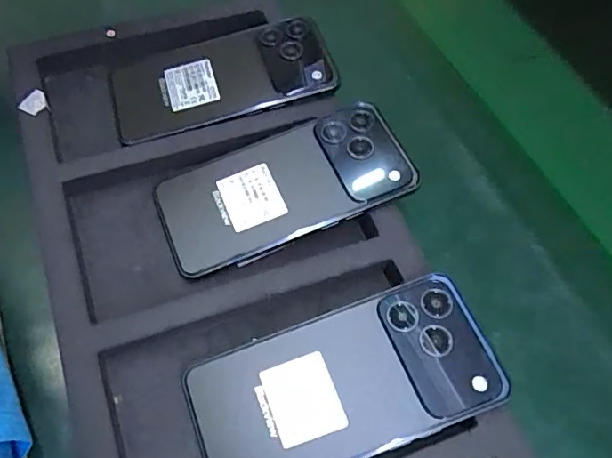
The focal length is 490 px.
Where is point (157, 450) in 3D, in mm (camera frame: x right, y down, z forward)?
(-81, 120, 258)

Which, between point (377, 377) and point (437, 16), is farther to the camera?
point (437, 16)

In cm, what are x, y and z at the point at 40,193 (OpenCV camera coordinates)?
(-17.5, -2.4, 30.8)

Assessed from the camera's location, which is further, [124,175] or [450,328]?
[124,175]

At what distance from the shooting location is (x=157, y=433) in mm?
262

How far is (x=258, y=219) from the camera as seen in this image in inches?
12.38

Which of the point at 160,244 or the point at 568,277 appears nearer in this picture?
the point at 160,244

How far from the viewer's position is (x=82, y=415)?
0.242 m

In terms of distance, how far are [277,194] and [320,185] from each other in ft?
0.092

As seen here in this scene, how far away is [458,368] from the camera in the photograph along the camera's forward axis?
27.0 centimetres

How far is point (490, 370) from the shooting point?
0.271 m

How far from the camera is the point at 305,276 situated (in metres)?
0.297

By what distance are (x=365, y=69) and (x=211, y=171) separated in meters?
0.182

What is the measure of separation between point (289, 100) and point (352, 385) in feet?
0.655

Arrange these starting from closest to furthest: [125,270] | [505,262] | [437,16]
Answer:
[125,270]
[505,262]
[437,16]

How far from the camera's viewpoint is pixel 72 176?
0.305 meters

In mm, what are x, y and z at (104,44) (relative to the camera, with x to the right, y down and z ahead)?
(-156, -143, 368)

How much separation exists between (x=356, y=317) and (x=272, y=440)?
0.080 m

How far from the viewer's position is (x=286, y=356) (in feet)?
0.898

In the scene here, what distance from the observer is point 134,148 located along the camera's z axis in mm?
330

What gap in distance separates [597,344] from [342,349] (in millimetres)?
170

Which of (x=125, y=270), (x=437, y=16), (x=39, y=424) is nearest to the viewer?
(x=39, y=424)

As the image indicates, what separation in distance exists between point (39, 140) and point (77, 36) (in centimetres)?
10.5
